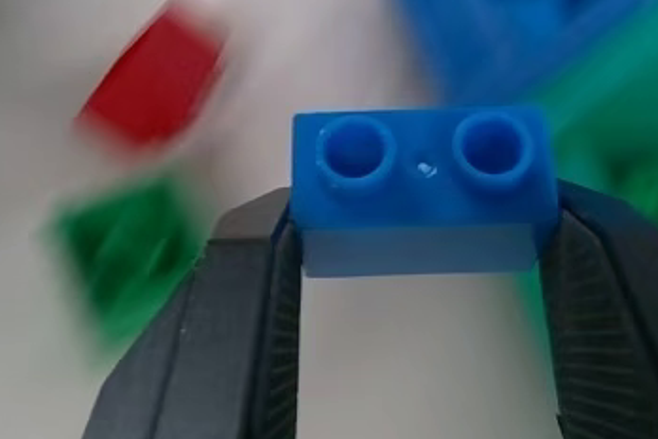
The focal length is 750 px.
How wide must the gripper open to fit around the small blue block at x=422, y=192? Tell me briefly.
Something like 3.2 centimeters.
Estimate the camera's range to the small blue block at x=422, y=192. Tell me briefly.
Depth: 9.0 centimeters.
